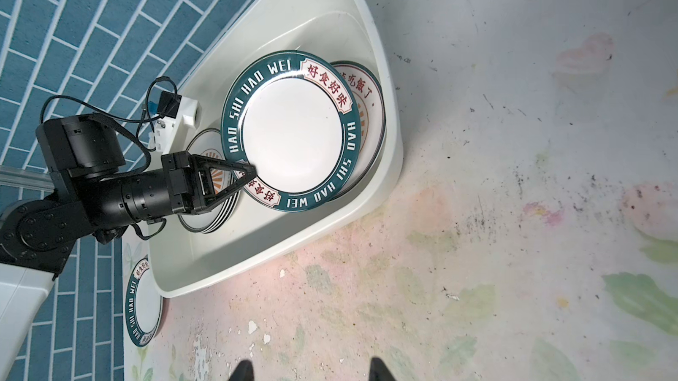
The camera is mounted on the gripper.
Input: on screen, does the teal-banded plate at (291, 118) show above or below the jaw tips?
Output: Above.
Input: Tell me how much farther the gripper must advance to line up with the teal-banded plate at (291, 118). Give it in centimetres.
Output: Approximately 30.0 centimetres.
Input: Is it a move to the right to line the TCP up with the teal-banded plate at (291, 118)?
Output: no
